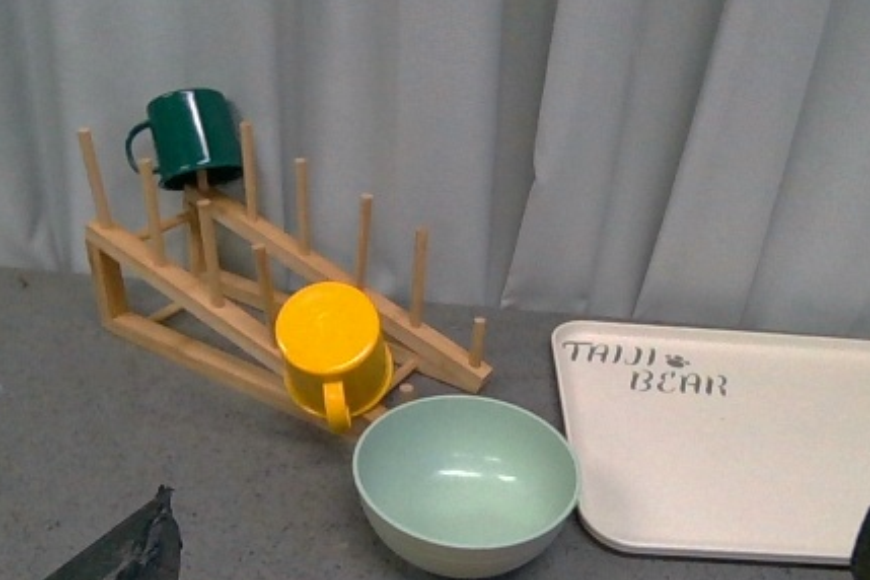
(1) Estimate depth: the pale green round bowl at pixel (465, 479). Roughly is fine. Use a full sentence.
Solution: The depth of the pale green round bowl at pixel (465, 479) is 54 centimetres.
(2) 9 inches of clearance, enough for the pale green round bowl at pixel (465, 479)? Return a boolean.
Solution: True
